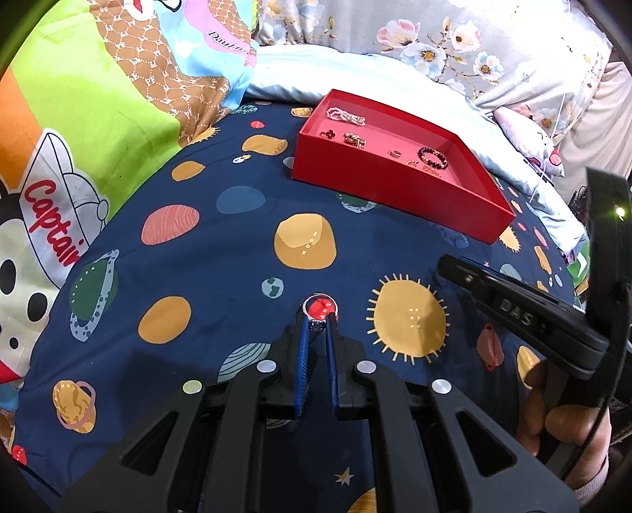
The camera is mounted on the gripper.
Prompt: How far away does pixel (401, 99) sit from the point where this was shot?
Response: ~45.5 centimeters

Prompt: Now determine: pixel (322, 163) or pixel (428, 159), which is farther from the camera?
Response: pixel (428, 159)

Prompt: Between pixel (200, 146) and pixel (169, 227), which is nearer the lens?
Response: pixel (169, 227)

